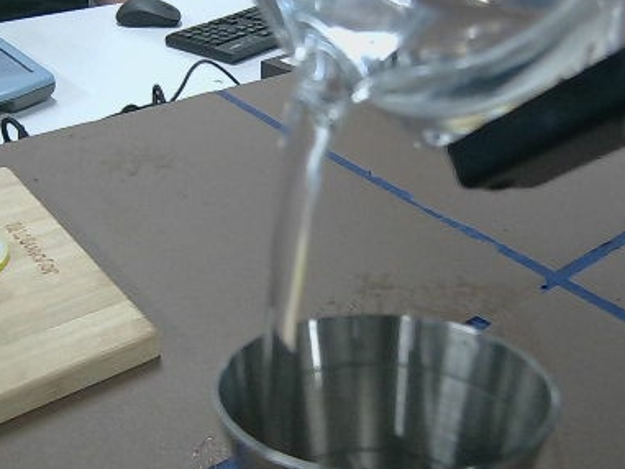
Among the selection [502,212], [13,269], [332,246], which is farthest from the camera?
[502,212]

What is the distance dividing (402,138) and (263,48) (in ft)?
1.821

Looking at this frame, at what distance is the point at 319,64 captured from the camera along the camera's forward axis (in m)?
0.107

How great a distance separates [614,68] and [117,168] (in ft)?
1.756

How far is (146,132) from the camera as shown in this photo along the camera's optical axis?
0.665 meters

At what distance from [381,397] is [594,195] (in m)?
0.504

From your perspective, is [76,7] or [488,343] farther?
[76,7]

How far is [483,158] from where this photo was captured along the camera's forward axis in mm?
116

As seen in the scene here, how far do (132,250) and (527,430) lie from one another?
1.375ft

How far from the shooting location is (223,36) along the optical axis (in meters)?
1.174

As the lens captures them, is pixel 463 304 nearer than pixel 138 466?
No

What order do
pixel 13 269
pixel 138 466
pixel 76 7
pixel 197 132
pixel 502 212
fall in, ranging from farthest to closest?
1. pixel 76 7
2. pixel 197 132
3. pixel 502 212
4. pixel 13 269
5. pixel 138 466

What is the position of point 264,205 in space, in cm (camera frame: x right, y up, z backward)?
(-3.5, 2.1, -55.9)

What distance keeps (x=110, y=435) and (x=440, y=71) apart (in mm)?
304

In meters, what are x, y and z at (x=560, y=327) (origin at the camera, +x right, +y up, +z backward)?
(0.145, -0.054, -0.448)

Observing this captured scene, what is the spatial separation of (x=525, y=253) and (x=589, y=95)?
16.61 inches

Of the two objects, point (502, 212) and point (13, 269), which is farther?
point (502, 212)

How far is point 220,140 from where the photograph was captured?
0.653m

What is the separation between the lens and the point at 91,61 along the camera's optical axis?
110.7 cm

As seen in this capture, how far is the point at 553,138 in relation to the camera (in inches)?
4.39

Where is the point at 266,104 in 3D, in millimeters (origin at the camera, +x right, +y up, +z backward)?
(-44, 124, -724)

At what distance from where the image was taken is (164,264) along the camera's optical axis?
49.0cm

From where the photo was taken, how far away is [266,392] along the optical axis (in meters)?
0.125
